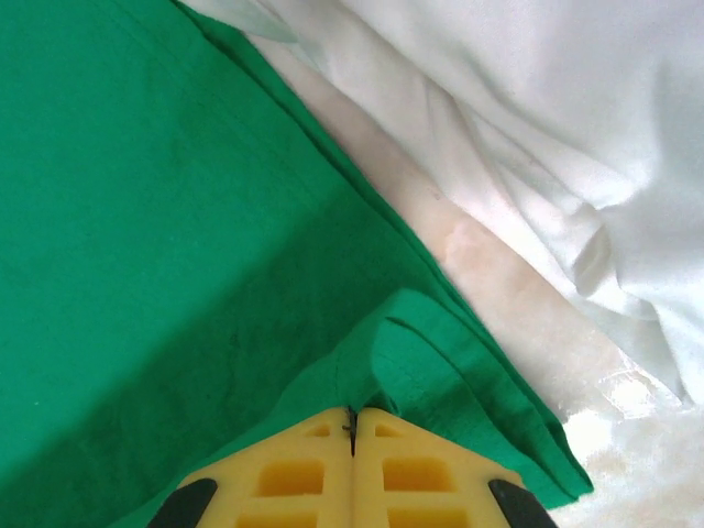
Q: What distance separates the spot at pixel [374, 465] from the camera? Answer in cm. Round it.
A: 7 cm.
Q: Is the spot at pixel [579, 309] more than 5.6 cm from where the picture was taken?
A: Yep.
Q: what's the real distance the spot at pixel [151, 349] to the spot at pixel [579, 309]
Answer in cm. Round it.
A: 17 cm.
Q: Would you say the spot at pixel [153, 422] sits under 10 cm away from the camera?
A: Nope.
